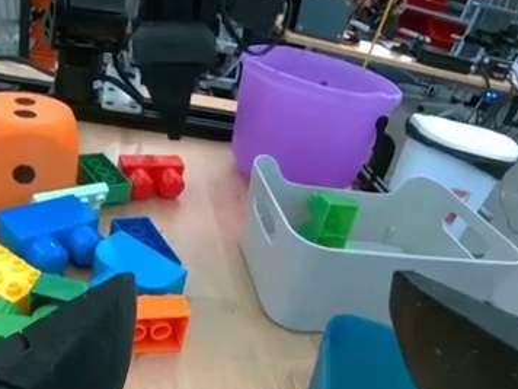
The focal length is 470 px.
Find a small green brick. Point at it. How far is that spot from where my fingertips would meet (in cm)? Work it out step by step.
Where the fingertips would meet: pixel (262, 290), depth ≈ 10.9 cm
Small green brick: pixel (54, 289), depth ≈ 28.7 cm
Ahead = object depth − fingertip depth = 28.7 − 10.9 = 17.8 cm
Right of the fingertips ≈ -10.9 cm
Down from the fingertips ≈ 3.0 cm
Straight-line distance = √(ahead² + right² + down²) = √(17.8² + (-10.9)² + 3.0²) = 21.1 cm
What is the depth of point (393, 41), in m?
2.537
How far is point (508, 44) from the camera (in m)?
2.828
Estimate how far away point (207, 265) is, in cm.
39.3
